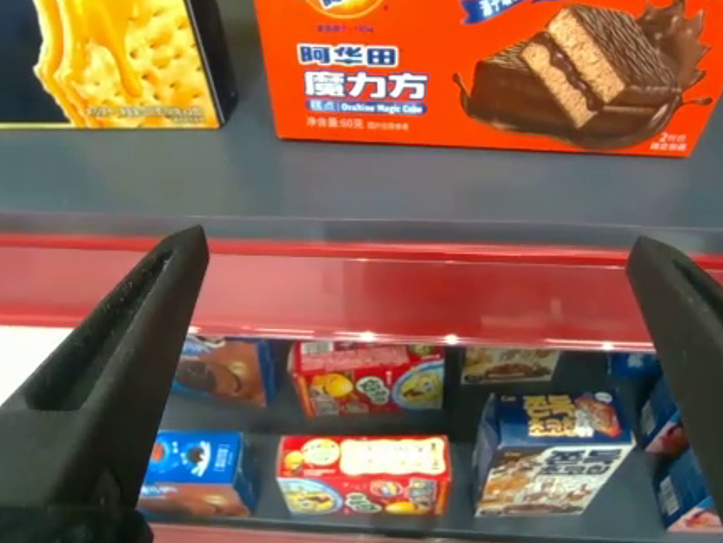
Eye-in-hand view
- Give me the range from the camera to the red strip at (391,284).
- Roughly 21.3 centimetres.
- Between the spot at pixel (47,403) and the spot at pixel (191,269), which is further from where the shot was taken?
- The spot at pixel (191,269).
- What's the z-distance of the spot at pixel (495,137) from the camera?
- Roughly 24.0 centimetres.
